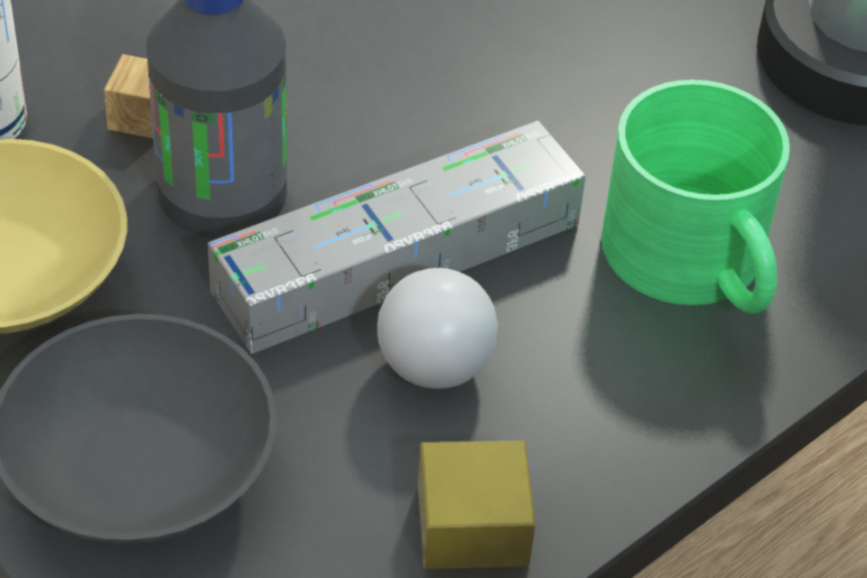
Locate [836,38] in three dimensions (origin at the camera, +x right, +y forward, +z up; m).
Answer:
(0.218, 1.078, 0.136)

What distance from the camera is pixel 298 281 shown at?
3.091 ft

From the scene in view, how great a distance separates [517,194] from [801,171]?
17.2 centimetres

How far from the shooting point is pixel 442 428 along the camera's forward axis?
935mm

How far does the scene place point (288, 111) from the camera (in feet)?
3.52

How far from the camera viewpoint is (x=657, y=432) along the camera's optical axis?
3.082ft

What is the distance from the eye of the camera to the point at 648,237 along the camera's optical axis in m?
0.97

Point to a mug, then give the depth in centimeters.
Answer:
(692, 228), 95.3 centimeters

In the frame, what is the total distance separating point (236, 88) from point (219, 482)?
0.18 meters

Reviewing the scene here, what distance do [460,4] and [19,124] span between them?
0.26m

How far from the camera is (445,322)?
2.987 feet

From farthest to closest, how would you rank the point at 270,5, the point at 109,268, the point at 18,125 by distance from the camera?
the point at 270,5
the point at 18,125
the point at 109,268

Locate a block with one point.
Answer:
[475, 504]

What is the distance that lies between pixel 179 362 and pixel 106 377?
3.5cm

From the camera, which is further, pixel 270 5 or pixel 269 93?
pixel 270 5

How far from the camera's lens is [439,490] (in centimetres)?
87.0

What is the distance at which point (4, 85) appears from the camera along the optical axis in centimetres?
101.3

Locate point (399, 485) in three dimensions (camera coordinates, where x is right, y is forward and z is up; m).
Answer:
(-0.016, 0.912, -0.090)

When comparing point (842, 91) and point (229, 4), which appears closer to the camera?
point (229, 4)
